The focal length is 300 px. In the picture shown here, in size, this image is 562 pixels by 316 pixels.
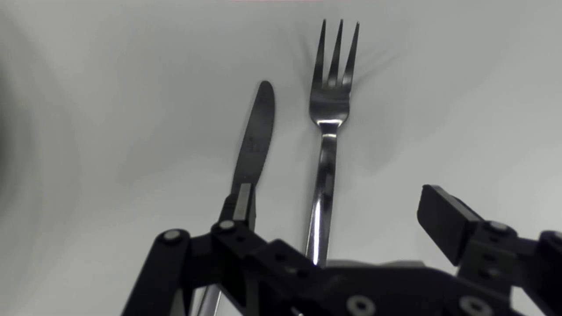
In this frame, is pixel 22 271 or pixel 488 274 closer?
pixel 488 274

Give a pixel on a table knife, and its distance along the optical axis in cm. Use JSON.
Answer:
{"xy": [255, 145], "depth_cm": 18.9}

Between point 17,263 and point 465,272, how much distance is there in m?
0.25

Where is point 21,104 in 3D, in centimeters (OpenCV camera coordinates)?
(-16.1, -3.4, 19.0)

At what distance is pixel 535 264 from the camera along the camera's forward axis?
4.04 inches

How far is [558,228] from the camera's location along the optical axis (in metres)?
0.19

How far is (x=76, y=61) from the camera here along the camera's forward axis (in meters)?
0.19

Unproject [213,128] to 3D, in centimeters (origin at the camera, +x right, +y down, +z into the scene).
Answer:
(-4.0, -1.9, 19.0)

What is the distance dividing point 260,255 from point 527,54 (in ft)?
0.69

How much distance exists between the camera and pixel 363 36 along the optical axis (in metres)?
0.19

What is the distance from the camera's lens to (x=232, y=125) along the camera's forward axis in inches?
7.49

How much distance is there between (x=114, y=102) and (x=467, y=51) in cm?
22.3

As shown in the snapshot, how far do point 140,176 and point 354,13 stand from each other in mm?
169

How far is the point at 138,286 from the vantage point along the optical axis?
0.270 feet

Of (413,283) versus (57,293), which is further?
(57,293)

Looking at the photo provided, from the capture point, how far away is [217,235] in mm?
109

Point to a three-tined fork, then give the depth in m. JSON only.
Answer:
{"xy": [329, 145], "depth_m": 0.186}

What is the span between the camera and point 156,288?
81 mm
